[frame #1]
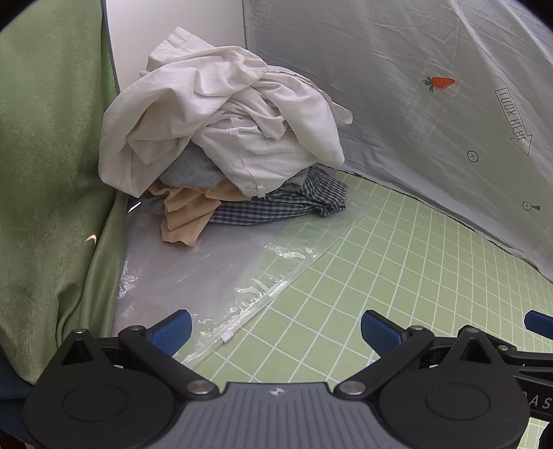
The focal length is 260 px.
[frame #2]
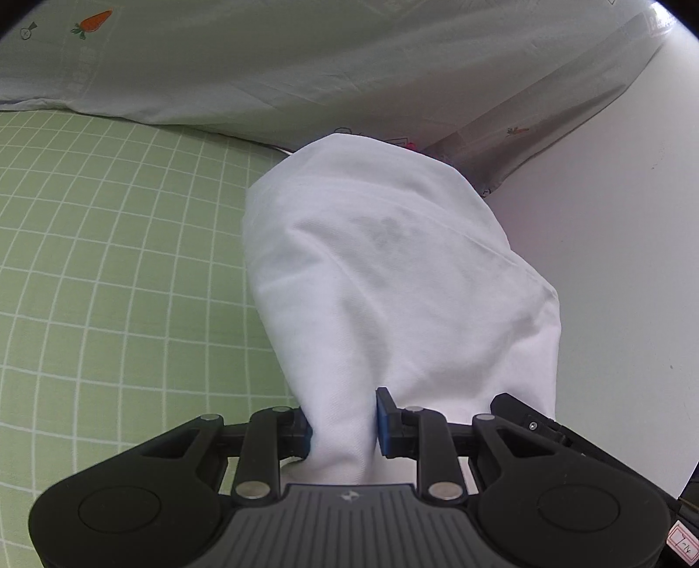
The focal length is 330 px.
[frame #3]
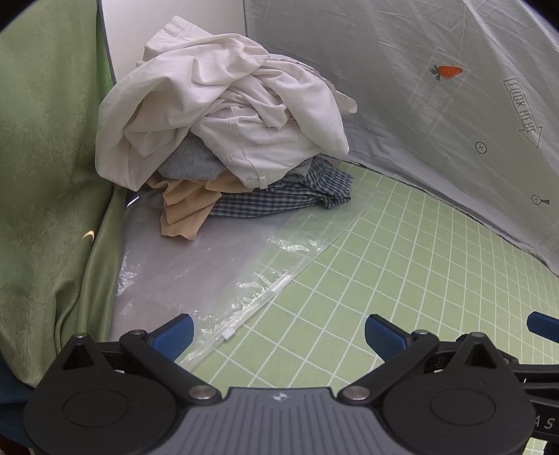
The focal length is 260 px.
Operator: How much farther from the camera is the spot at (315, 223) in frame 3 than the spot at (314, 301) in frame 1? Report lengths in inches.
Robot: 3.4 inches
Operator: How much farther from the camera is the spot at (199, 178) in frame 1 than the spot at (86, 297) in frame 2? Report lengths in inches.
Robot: 5.4 inches
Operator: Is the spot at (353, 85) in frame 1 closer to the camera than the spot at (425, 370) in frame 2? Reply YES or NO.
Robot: NO
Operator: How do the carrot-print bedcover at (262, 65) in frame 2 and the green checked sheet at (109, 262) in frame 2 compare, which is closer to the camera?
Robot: the green checked sheet
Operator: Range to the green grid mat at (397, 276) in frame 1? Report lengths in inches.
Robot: 15.4 inches
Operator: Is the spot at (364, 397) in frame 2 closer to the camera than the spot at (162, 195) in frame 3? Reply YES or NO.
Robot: YES
